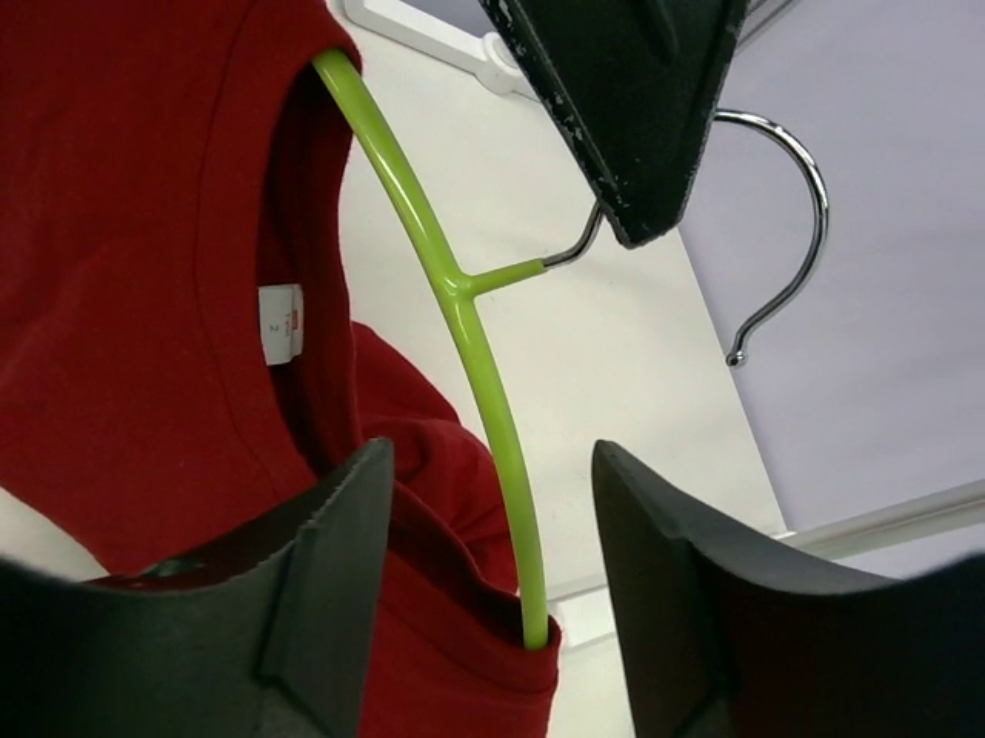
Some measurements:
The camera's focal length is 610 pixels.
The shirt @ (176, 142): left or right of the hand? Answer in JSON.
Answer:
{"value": "left"}
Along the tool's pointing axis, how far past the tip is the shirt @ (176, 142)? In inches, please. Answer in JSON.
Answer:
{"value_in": 2.5}
